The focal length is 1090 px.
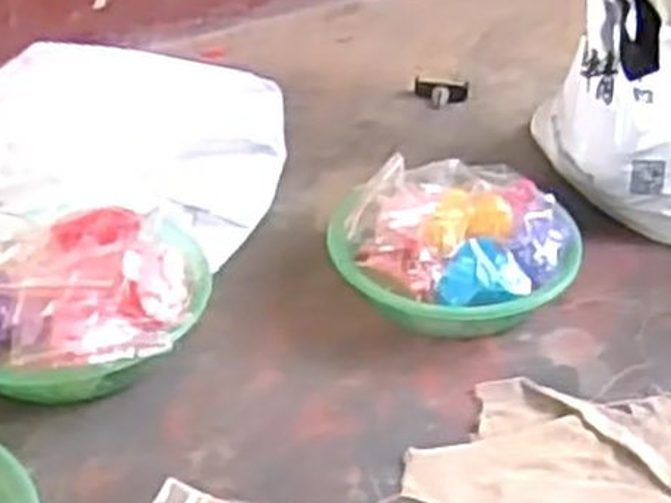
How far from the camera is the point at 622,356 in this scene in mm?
1027

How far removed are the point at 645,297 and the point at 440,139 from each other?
0.357 metres

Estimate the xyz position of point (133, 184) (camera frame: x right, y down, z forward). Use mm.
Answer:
(-196, -64, 1164)

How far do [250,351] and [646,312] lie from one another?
1.315 ft

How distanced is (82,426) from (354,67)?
27.49 inches

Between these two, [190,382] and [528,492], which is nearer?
[528,492]

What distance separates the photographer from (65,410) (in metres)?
0.977

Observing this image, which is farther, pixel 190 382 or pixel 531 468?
pixel 190 382

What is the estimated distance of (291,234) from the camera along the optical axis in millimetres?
1188

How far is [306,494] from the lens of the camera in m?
0.886

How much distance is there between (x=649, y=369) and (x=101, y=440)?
49.5cm

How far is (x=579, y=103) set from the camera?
1175 millimetres

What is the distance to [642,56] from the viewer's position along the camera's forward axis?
113.0cm

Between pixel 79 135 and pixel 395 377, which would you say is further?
pixel 79 135

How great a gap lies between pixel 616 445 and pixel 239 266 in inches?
16.99

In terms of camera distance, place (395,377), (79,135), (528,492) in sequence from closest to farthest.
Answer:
(528,492)
(395,377)
(79,135)

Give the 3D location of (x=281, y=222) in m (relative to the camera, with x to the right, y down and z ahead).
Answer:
(-0.054, -0.029, 1.203)

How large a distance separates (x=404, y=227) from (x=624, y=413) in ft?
0.897

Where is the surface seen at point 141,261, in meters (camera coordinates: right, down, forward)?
(-0.158, 0.010, 0.961)

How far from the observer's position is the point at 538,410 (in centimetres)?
94.9

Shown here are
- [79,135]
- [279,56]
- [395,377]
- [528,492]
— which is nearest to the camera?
[528,492]

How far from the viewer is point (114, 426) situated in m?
0.962

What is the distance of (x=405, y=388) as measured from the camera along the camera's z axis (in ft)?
3.213
